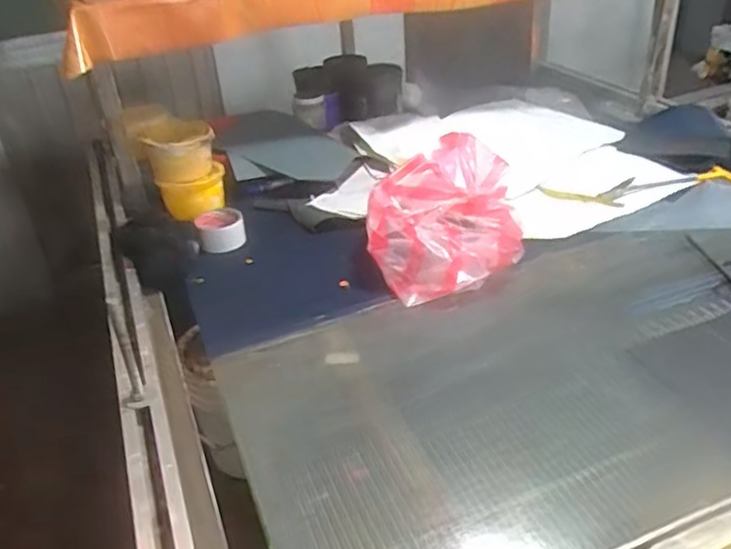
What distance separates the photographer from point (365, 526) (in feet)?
2.158

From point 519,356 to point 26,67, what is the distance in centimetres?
211.3

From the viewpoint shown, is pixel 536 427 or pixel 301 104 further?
pixel 301 104

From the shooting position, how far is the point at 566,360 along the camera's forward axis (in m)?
0.843

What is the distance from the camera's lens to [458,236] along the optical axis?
1.011 metres

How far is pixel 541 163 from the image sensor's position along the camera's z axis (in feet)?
4.262

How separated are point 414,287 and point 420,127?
1.918 feet

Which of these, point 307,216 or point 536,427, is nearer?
point 536,427

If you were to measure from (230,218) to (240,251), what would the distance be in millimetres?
65

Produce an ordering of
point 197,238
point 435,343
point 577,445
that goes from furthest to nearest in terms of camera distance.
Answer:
1. point 197,238
2. point 435,343
3. point 577,445

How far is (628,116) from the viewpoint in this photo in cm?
166.1

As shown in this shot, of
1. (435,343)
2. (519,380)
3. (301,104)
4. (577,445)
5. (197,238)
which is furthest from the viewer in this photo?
(301,104)

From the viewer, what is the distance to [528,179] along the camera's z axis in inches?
49.18

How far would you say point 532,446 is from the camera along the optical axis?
2.410ft

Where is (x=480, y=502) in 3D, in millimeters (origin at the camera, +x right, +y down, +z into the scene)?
(119, 236, 675)

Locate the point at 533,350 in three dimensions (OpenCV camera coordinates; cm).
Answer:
(22.3, 10.2, 86.7)

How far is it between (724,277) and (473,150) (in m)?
0.430

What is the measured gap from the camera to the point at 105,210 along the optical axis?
1.283 m

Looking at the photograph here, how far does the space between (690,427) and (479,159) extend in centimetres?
50.2

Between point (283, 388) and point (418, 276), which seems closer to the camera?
point (283, 388)

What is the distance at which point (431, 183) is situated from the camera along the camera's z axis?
1068mm

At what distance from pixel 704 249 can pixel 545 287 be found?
0.293 m

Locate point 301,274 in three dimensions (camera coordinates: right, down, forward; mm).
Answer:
(-114, 1, 1147)
